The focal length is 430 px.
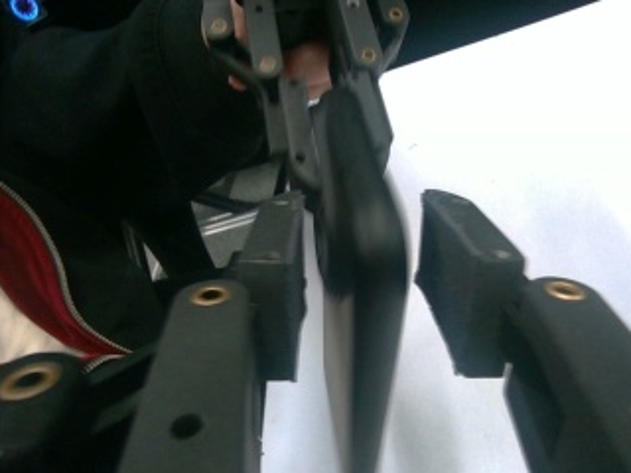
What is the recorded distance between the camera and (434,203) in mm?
101

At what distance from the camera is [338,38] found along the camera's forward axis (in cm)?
17.1

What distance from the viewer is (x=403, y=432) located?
0.780 ft

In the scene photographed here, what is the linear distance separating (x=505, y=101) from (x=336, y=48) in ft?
0.923

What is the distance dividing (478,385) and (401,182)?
0.188 m

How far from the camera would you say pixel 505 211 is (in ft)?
1.016

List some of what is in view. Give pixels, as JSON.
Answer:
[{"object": "case", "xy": [363, 296]}]

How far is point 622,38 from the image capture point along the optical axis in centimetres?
38.6

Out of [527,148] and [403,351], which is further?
[527,148]

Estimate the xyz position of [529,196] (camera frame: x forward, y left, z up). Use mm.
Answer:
(310, -159, 30)

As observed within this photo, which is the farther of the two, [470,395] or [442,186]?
[442,186]

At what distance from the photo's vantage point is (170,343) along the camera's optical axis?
66 mm

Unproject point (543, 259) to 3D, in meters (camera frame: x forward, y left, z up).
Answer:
(0.273, -0.149, -0.015)

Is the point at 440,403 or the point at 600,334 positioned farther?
the point at 440,403

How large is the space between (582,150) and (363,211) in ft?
0.982

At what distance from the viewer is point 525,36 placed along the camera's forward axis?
445 mm

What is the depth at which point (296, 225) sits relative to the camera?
10.2 cm

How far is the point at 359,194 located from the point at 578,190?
0.868ft
